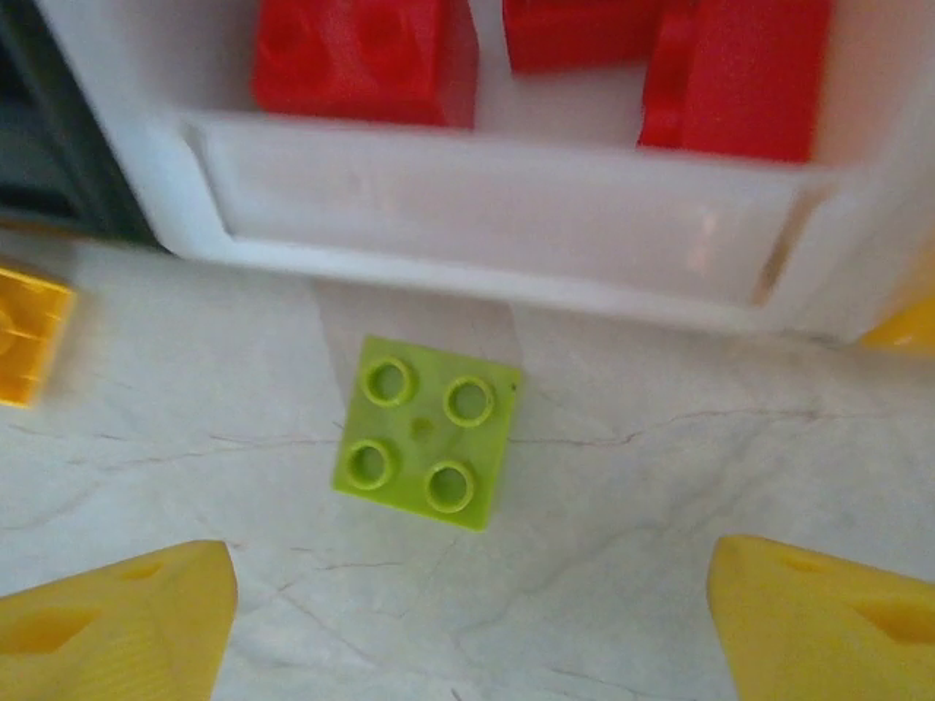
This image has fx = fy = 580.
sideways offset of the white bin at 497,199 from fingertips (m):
0.004 right
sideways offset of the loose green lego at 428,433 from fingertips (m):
0.008 left
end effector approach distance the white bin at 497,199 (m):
0.021
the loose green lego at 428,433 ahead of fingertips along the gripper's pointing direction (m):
0.023
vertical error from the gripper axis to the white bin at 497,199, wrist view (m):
0.055 up
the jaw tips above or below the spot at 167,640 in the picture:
above
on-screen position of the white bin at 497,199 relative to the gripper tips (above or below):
above
